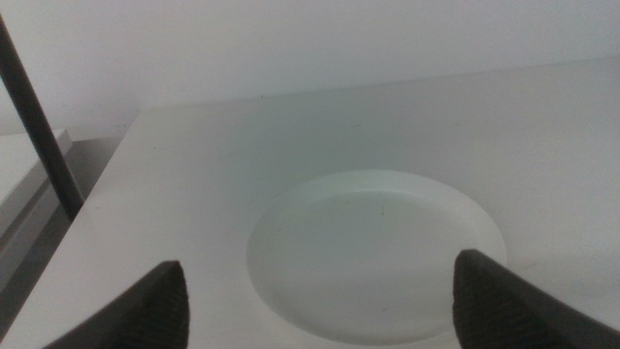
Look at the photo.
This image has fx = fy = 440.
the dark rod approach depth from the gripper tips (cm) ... 26.8
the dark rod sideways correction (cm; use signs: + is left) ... 24.5
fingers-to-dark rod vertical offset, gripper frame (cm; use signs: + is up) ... 0.6
